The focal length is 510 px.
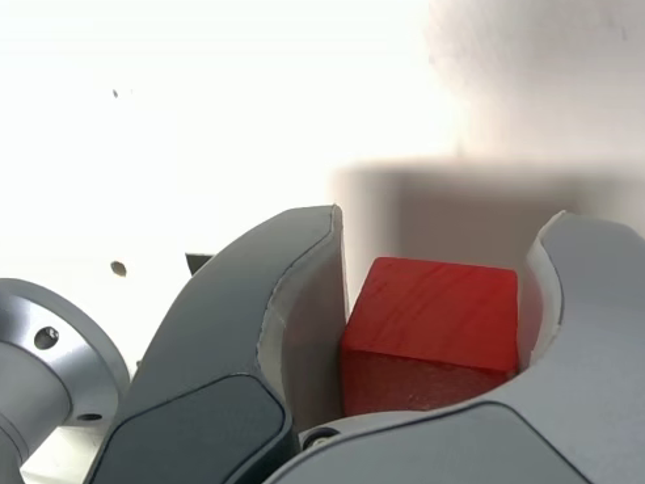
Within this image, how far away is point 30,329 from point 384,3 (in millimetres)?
237

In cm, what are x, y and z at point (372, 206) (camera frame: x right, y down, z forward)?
(1.8, -1.3, 18.6)

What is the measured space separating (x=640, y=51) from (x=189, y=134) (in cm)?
14.9

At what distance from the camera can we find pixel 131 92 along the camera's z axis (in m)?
0.194

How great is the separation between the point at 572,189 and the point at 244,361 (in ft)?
0.419

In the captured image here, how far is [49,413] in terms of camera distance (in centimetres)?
26.6

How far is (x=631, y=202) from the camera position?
156mm

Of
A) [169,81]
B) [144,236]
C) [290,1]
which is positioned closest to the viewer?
[290,1]

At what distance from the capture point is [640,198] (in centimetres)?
15.4

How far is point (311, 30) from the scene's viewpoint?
16.2 cm

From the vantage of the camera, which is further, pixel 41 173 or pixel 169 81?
pixel 41 173

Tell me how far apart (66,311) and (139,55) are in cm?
15.1

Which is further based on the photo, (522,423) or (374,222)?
(374,222)

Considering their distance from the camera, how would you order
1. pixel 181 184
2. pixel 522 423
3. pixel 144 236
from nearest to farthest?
pixel 522 423 → pixel 181 184 → pixel 144 236

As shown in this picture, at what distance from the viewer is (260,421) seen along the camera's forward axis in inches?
2.71

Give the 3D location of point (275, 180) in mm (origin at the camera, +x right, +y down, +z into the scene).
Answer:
(-17, -23, 194)

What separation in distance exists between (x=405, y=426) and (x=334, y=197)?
0.134 meters

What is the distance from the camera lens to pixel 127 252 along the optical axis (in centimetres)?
23.9

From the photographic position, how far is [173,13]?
0.173 m

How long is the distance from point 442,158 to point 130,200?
0.438 ft

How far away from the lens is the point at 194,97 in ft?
0.613

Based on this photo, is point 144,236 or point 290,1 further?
point 144,236

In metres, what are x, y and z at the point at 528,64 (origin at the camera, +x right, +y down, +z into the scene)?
(0.059, -0.051, 0.146)
